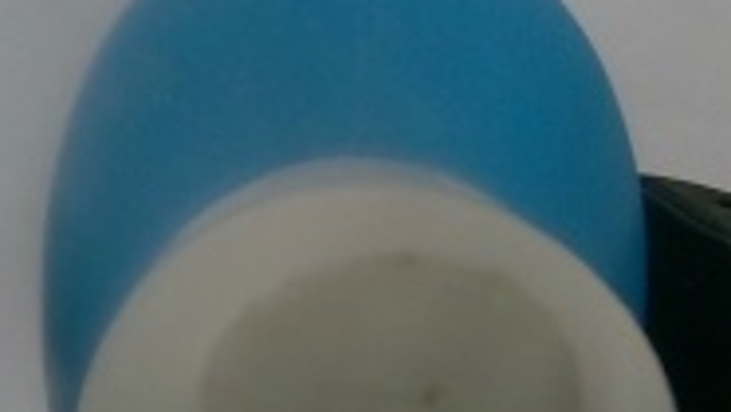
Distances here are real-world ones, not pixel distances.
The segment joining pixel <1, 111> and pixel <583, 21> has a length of 15.8cm.
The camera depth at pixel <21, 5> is 21.7cm.
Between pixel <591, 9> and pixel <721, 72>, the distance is 3.7cm.
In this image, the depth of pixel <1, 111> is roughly 22.2cm.
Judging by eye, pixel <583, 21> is 23.5cm from the camera.
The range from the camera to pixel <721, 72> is 24.1cm.
